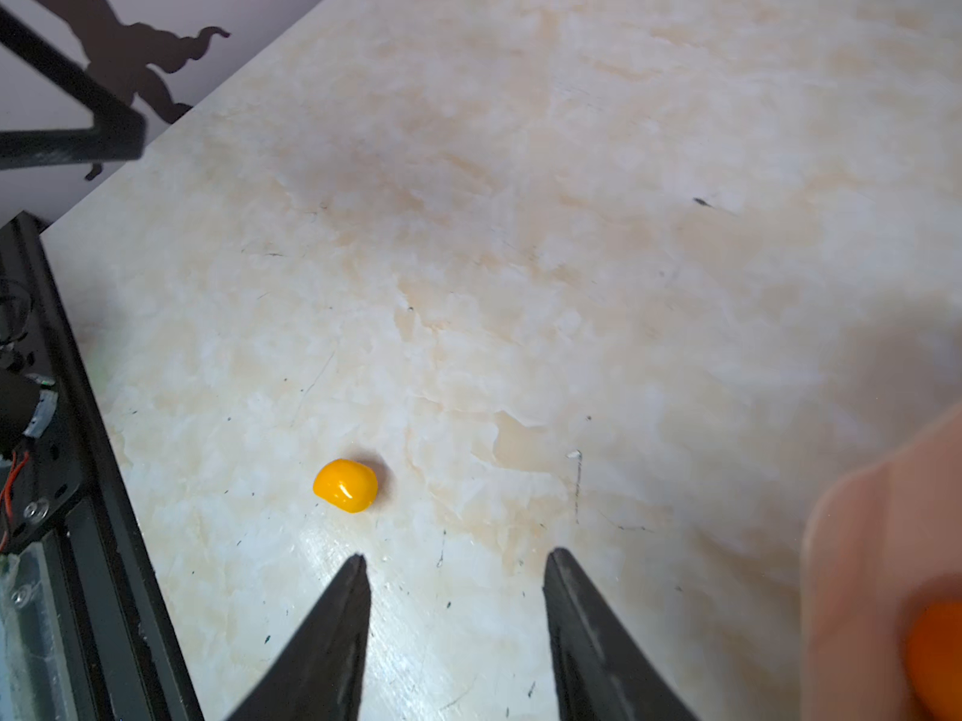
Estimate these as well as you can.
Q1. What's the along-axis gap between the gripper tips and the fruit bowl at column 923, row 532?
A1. 0.049 m

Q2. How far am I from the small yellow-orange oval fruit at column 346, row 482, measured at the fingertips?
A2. 0.152 m

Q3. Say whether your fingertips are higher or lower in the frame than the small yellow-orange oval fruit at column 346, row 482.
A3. Lower

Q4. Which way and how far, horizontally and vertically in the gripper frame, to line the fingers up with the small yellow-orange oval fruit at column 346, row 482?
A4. Left by 0.066 m / down by 0.079 m

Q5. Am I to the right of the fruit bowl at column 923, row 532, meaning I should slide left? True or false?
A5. False

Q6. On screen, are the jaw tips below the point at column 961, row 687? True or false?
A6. False

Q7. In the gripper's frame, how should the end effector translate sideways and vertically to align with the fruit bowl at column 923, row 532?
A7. Right by 0.178 m / down by 0.041 m

